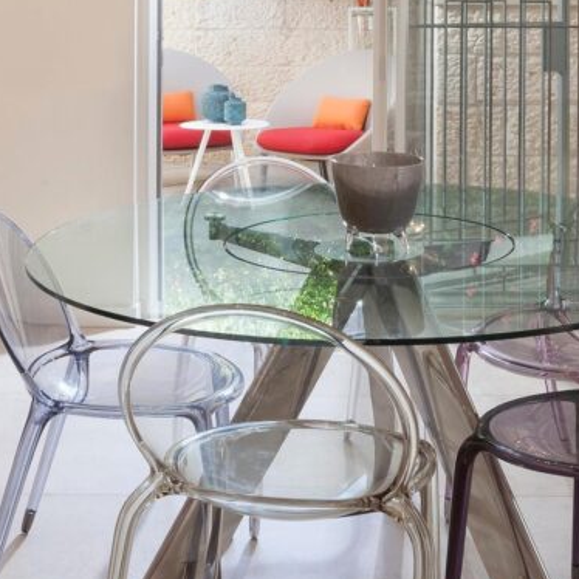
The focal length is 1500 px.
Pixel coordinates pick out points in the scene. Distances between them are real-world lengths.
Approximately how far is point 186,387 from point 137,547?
0.52 meters

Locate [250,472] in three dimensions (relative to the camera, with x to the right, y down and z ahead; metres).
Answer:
(-0.06, 0.27, 2.24)

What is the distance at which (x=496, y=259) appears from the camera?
8.97 feet

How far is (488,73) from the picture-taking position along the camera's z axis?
185 inches

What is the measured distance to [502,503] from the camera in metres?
2.66

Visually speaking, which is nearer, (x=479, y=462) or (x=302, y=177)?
(x=479, y=462)

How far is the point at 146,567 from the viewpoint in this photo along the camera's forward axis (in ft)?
9.87

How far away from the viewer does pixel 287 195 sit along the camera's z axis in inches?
133

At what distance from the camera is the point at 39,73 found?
480 cm

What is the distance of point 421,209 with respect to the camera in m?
3.24

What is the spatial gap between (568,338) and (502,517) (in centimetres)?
55

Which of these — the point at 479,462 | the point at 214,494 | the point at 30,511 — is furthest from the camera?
the point at 30,511

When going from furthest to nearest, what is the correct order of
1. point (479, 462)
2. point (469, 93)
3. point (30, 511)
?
1. point (469, 93)
2. point (30, 511)
3. point (479, 462)

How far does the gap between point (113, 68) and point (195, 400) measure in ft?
7.61

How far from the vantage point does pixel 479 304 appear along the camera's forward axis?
2.40 metres

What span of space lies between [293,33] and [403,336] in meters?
6.93

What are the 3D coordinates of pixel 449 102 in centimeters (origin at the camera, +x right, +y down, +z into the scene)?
(50, -59, 471)

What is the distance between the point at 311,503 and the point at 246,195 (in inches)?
54.5

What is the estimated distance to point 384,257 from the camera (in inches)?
106

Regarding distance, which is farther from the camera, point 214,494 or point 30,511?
point 30,511

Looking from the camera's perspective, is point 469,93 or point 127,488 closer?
point 127,488

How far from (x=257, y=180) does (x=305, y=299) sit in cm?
130

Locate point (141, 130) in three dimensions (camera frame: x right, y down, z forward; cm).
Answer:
(-47, -50, 483)
